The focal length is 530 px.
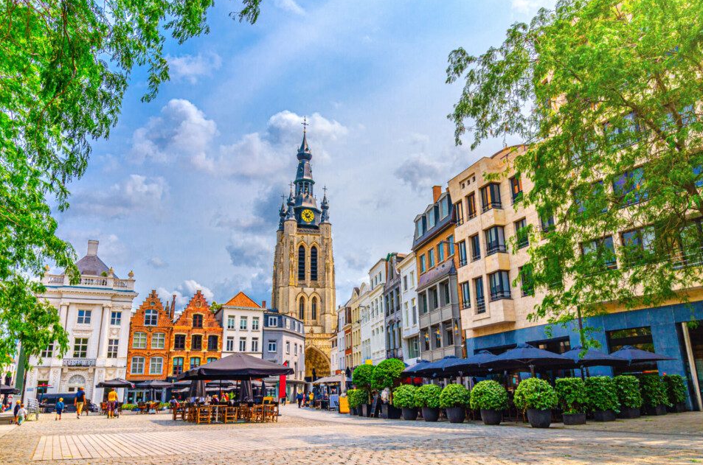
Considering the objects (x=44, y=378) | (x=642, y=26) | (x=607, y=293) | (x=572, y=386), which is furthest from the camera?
(x=44, y=378)

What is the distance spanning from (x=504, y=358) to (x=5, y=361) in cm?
1428

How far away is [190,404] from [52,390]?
35.6m

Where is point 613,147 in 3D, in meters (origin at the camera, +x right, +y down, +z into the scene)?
(6.63, -2.16, 13.30)

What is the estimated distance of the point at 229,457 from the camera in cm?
973

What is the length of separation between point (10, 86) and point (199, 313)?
58376mm

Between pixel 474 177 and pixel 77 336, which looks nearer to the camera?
pixel 474 177

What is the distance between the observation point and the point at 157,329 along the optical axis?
2342 inches

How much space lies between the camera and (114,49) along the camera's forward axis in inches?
275

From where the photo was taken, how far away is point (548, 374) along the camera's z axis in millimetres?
24844

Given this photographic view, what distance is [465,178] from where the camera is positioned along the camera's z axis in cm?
3350

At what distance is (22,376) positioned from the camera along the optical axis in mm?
52796

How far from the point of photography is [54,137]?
8.53 m

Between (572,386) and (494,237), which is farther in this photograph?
(494,237)

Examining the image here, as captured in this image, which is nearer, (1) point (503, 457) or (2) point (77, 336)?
(1) point (503, 457)

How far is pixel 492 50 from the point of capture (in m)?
13.8

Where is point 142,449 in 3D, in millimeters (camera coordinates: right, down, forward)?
(-4649, 4834, 11882)

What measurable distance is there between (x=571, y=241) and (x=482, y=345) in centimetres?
1929

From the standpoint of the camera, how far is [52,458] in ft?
34.6

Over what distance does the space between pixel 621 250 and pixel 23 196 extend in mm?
13629

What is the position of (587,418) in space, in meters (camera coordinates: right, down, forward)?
(7.79, 6.15, 17.41)

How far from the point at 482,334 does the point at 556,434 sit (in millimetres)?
19168

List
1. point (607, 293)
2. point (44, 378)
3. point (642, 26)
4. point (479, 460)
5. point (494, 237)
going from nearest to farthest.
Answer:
1. point (479, 460)
2. point (642, 26)
3. point (607, 293)
4. point (494, 237)
5. point (44, 378)
